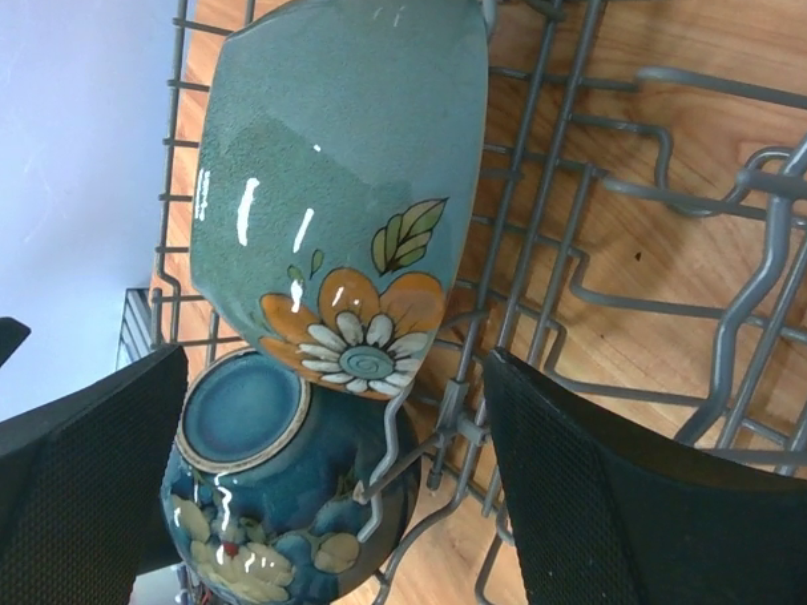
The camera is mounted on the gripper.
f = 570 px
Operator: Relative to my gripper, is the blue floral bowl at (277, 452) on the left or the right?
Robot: To line up with the blue floral bowl at (277, 452), the gripper must shift left.
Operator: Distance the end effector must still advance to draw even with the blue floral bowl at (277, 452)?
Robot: To be level with the blue floral bowl at (277, 452), the gripper must still advance 0.9 centimetres.
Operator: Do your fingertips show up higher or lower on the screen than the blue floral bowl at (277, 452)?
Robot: The fingertips are higher in the image.
